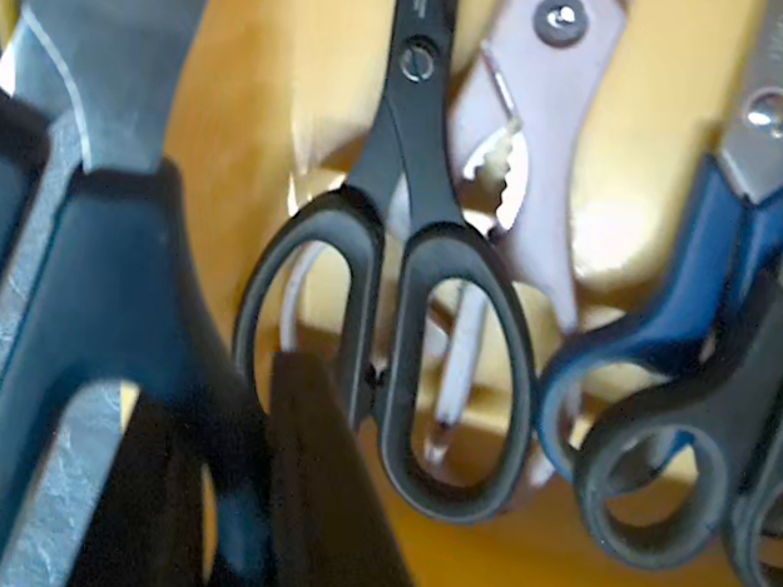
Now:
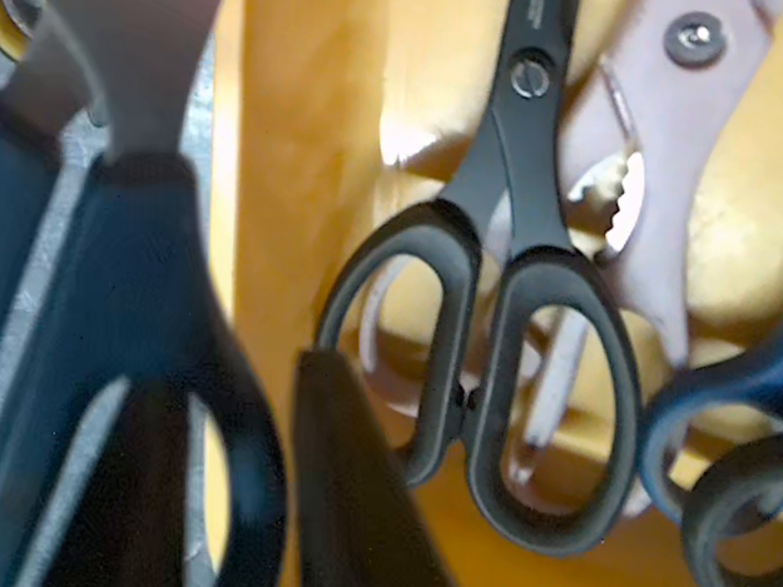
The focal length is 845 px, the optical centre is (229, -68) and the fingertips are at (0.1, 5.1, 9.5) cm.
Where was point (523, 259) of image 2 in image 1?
[420, 236]
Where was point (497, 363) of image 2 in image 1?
[402, 339]
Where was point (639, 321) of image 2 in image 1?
[532, 292]
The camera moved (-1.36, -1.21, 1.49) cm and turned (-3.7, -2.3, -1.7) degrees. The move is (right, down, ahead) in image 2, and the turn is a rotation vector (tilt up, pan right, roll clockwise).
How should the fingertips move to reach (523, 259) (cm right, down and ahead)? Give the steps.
In image 1: (420, 236)
Lens distortion: small
With the camera's turn undone = (420, 236) rotated by (3.7, 2.3, 1.7) degrees = (443, 184)
Disparity in x = 443 - 523 = -80 px
Pixels from centre = 443 - 229 = 214 px
Depth = (focal length · move right - pixels from centre · move ahead) / disparity = (845 · (-1.36) - 214 · 1.49) / (-80) = (-1149.2 - 318.86) / (-80) = -1468.06 / (-80) = 18.4 cm
Right of the camera ≈ 6.4 cm
Down from the camera ≈ 6.7 cm
From the fingertips = (right, down, depth) - fingertips = (6.4, 6.7, 18.4) - (0.1, 5.1, 9.5) = (6.3, 1.6, 8.9) cm
Between the fingers? no
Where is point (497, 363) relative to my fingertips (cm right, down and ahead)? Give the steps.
In image 1: (402, 339)
Lens distortion: small
With the camera's turn undone = (402, 339) rotated by (3.7, 2.3, 1.7) degrees = (421, 282)
Disparity in y = 282 - 363 = -81 px
Pixels from centre = 282 - (-68) = 350 px
Depth = (focal length · move down - pixels from centre · move ahead) / disparity = (845 · (-1.21) - 350 · 1.49) / (-81) = (-1022.45 - 521.5) / (-81) = -1543.95 / (-81) = 19.1 cm
Right of the camera ≈ 6.1 cm
Down from the camera ≈ 9.1 cm
From the fingertips = (right, down, depth) - fingertips = (6.1, 9.1, 19.1) - (0.1, 5.1, 9.5) = (6.0, 4.0, 9.6) cm
Between the fingers? no
